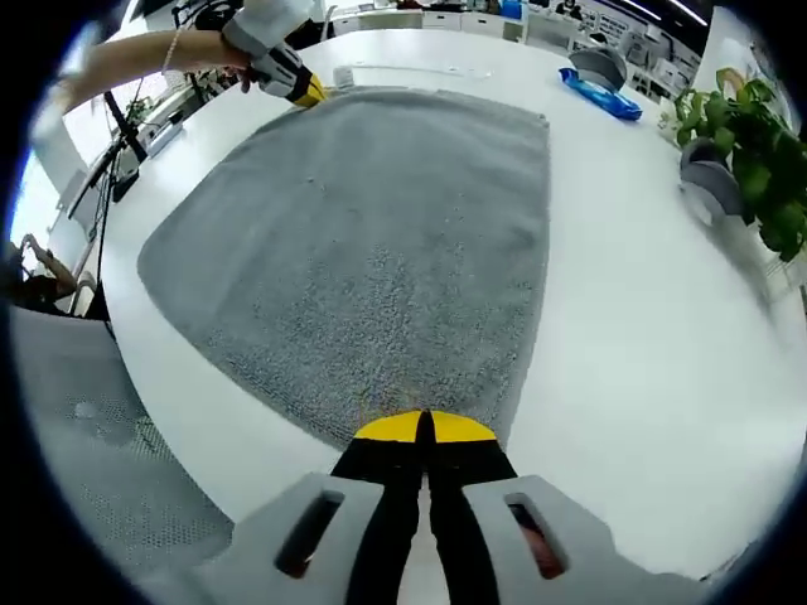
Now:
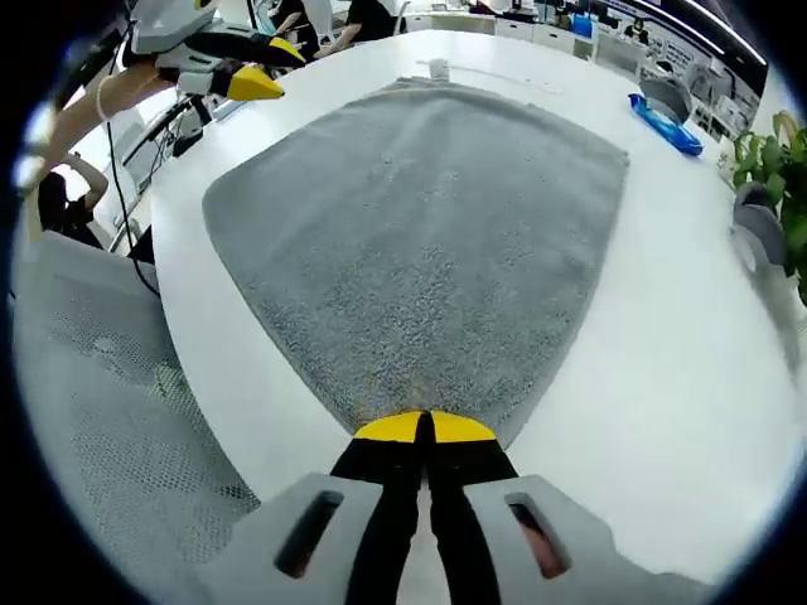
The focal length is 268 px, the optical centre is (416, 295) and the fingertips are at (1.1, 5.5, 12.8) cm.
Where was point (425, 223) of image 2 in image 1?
[365, 232]
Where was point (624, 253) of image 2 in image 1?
[570, 215]
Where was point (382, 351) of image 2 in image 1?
[362, 369]
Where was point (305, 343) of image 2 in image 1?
[283, 385]
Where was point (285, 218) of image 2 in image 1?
[226, 260]
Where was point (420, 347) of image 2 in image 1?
[398, 354]
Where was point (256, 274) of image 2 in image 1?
[211, 326]
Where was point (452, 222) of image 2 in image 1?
[391, 224]
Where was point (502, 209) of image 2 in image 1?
[438, 199]
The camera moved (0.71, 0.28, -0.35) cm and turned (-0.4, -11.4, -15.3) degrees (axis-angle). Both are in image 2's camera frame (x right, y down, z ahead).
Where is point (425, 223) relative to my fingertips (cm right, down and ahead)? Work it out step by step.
Same point in image 1: (365, 232)
Lens distortion: too large to triangulate
Depth by eye ≈ 17.3 cm
Right of the camera ≈ 0.6 cm
Down from the camera ≈ -4.8 cm
From the fingertips = (right, down, depth) - fingertips = (0.6, -4.8, 17.3) - (1.1, 5.5, 12.8) = (-0.5, -10.3, 4.5) cm
Would closing now pinch that exact spot? no
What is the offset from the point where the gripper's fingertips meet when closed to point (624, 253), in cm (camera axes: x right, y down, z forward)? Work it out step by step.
Same point in image 1: (570, 215)
Lens distortion: too large to triangulate
Depth by eye ≈ 15.2 cm
Right of the camera ≈ 15.4 cm
Down from the camera ≈ -3.1 cm
From the fingertips = (right, down, depth) - fingertips = (15.4, -3.1, 15.2) - (1.1, 5.5, 12.8) = (14.3, -8.6, 2.4) cm
Would closing now pinch that exact spot? no
